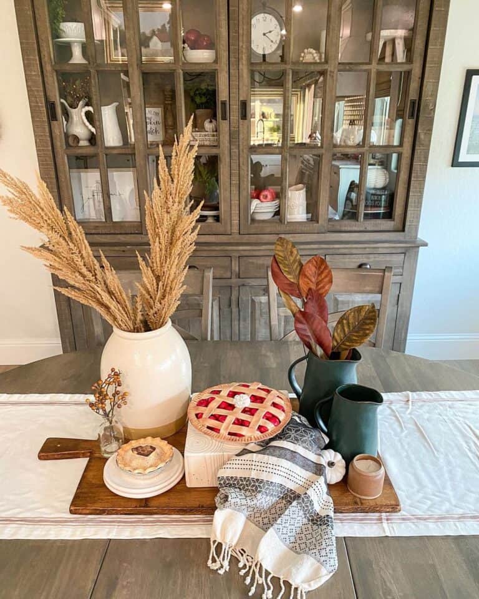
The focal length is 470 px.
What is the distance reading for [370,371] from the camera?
1378 mm

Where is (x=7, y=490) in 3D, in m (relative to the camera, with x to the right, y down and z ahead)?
(-0.45, 0.37, 0.92)

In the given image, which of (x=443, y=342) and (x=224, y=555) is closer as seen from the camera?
(x=224, y=555)

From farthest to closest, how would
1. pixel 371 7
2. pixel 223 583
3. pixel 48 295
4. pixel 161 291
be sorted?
pixel 48 295 > pixel 371 7 > pixel 161 291 > pixel 223 583

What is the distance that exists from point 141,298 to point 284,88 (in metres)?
1.61

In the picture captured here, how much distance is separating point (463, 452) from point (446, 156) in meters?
2.07

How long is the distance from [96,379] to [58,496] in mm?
475

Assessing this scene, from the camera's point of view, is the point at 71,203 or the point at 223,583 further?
the point at 71,203

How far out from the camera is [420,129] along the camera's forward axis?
219 cm

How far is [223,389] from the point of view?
1.03 m

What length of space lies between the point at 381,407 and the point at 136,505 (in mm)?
650

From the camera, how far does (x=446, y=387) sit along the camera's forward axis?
1291 millimetres

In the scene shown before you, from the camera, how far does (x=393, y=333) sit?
246 centimetres

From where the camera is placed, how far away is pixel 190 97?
2189 millimetres

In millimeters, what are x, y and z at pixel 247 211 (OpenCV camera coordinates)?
(38, -433, 2305)

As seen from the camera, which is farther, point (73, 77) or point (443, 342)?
point (443, 342)

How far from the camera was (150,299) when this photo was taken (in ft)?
3.14

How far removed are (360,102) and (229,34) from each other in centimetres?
68

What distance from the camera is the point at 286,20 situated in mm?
2074

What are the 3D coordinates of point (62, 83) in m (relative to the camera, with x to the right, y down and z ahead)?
(-0.81, -0.99, 2.15)

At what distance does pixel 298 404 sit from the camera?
1152mm

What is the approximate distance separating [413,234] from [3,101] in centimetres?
223

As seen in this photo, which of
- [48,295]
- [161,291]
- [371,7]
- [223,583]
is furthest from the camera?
[48,295]
